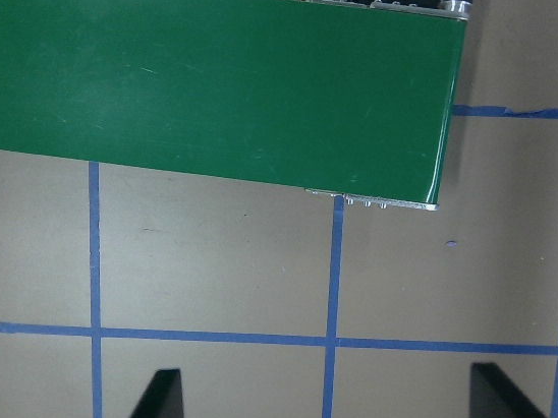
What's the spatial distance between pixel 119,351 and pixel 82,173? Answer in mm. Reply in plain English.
From pixel 119,351 to pixel 82,173 it is 190 mm.
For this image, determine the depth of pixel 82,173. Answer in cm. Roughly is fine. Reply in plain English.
Seen from the camera, pixel 82,173 lies at a depth of 48 cm.
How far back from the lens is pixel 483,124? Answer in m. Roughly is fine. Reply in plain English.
From the lens, pixel 483,124 is about 0.45 m away.
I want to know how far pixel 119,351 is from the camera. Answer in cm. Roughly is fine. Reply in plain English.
From the lens, pixel 119,351 is about 50 cm away.
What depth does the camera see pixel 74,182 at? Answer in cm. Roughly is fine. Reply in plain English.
The distance from the camera to pixel 74,182 is 48 cm.
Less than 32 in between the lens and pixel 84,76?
yes
